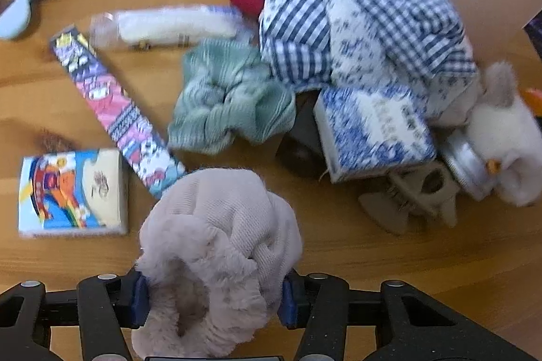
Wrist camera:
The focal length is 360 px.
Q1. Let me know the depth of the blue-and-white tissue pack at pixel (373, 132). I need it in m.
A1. around 0.165 metres

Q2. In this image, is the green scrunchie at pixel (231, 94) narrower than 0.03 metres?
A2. no

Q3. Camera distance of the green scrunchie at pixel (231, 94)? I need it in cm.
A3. around 18.3 centimetres

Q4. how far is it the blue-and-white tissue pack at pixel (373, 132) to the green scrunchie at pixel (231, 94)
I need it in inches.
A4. around 3.0 inches

